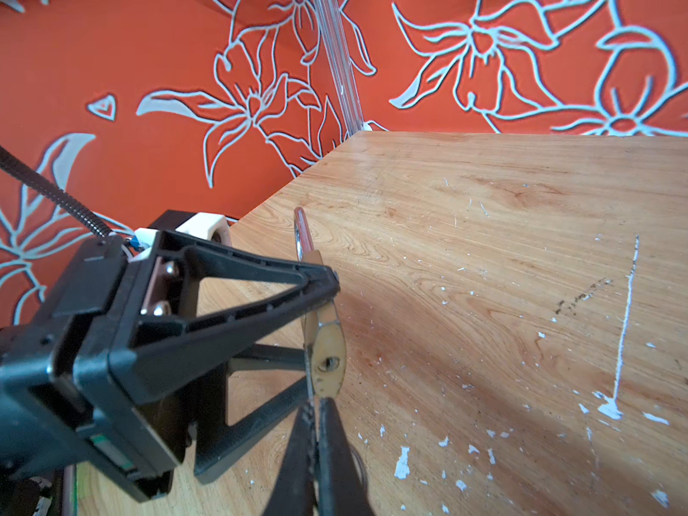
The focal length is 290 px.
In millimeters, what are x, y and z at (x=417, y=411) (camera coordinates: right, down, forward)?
(56, 113, 238)

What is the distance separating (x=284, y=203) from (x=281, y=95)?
0.779 feet

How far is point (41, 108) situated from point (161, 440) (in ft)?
1.75

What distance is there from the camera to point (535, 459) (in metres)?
0.20

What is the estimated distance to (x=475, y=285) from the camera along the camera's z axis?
0.31 m

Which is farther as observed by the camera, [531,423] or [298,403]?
[531,423]

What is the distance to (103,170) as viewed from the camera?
0.44 meters

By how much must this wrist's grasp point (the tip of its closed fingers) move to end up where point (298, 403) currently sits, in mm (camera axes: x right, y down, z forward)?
(-14, 23, 56)

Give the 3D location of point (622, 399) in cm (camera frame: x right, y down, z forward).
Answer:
(18.3, 8.7, 21.4)

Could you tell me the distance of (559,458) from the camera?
0.655 ft

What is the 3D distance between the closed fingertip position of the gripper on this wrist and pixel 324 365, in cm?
3.6

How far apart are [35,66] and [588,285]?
0.70 m

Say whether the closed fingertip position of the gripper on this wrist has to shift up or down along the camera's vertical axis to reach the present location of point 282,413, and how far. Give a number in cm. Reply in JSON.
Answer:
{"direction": "down", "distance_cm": 2.6}

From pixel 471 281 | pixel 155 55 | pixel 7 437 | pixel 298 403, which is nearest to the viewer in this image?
pixel 7 437

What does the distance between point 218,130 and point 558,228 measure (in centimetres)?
56.4

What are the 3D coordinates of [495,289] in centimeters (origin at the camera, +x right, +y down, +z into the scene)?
(14.6, 2.8, 29.9)

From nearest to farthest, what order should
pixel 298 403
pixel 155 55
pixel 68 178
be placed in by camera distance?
1. pixel 298 403
2. pixel 68 178
3. pixel 155 55

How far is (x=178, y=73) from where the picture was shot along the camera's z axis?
0.47 meters

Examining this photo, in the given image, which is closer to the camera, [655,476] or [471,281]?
[655,476]

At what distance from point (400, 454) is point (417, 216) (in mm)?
279

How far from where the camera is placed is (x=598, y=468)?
0.19 m

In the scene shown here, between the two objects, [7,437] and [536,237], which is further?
[536,237]

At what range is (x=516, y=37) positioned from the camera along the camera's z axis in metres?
0.45

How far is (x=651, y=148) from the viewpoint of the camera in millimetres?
379

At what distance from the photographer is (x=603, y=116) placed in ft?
1.45

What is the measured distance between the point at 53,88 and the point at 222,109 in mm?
250

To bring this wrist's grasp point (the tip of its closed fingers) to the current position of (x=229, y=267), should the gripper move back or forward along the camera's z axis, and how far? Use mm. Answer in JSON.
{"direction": "forward", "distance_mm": 30}
